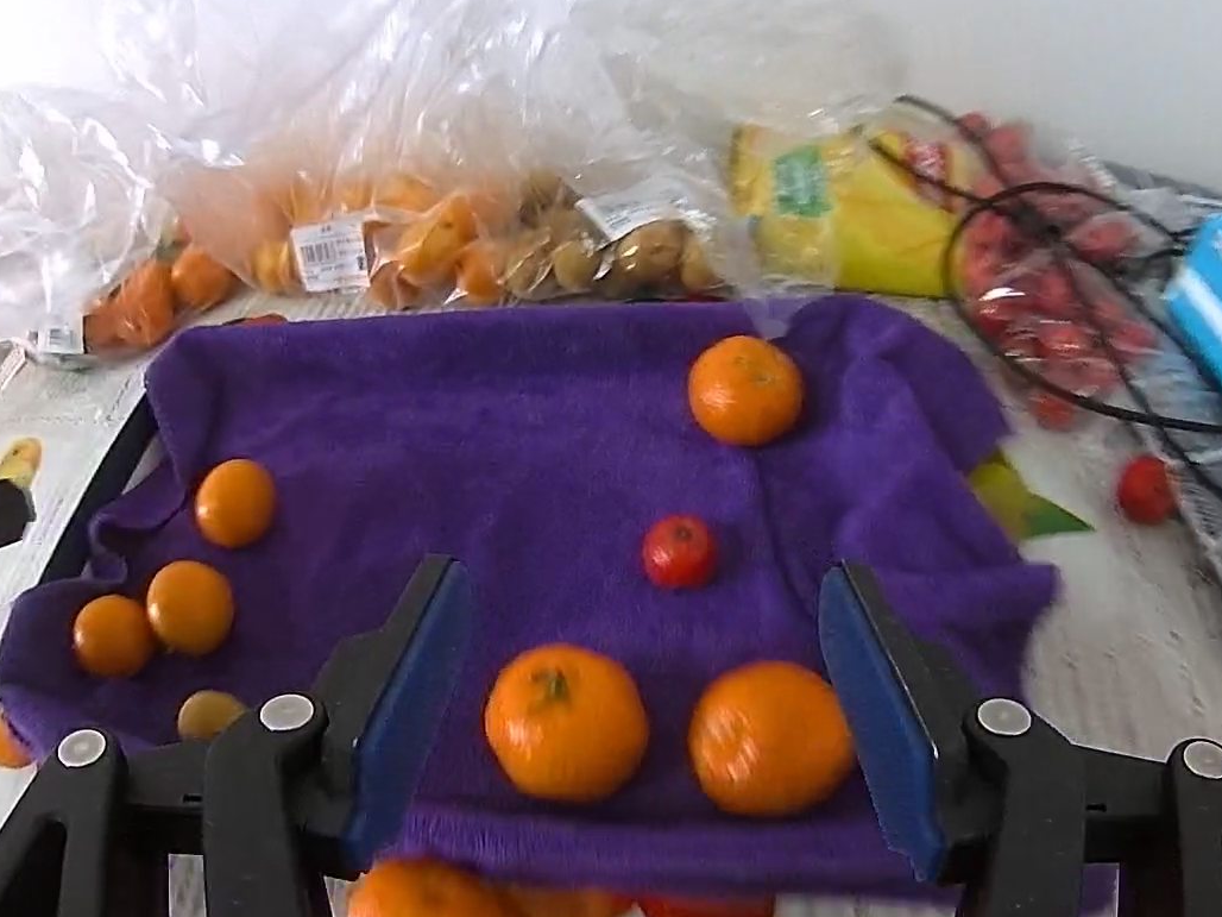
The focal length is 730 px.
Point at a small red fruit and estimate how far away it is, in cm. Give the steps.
Location: (680, 554)
Edge pixels: (642, 551), (715, 551)
Apparent span = 715 − 642 = 73 px
Real span ≈ 2.3 cm
Depth = focal length × real span / apparent span = 730 × 2.3 / 73 = 23.0 cm
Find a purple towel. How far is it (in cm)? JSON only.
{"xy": [515, 441], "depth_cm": 28.8}
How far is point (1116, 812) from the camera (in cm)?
5.3
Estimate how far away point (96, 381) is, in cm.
34.9
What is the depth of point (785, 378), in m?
0.27
